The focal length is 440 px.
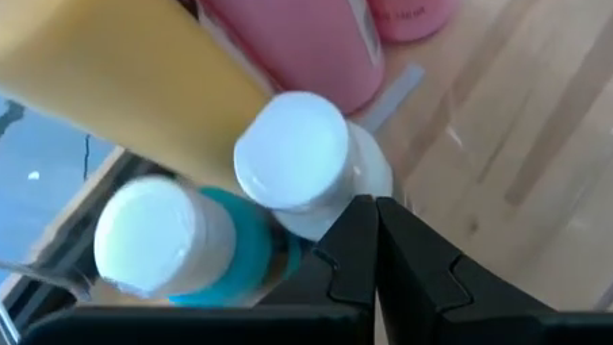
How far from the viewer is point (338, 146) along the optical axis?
0.097 metres

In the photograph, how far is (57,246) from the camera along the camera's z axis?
219mm

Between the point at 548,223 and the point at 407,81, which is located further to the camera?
the point at 407,81

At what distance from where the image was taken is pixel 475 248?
17.2cm

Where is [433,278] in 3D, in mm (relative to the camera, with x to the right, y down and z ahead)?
(19, 16, 66)

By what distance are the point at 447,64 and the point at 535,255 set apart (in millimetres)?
90

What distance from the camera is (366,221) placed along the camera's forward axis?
89 millimetres

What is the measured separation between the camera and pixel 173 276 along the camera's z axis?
0.100 meters

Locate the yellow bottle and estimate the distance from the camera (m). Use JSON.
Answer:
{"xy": [75, 50], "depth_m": 0.087}

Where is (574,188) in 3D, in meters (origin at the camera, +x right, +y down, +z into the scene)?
(0.105, 0.007, 0.165)

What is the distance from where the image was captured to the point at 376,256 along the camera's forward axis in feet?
0.253

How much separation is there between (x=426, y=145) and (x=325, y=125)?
102 mm

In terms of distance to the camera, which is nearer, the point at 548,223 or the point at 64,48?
the point at 64,48

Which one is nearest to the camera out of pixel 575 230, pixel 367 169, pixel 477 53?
pixel 367 169

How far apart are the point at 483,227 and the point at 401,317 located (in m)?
0.109

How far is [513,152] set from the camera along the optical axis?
0.176m

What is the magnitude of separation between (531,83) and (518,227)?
2.48 inches

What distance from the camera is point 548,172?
0.170 metres
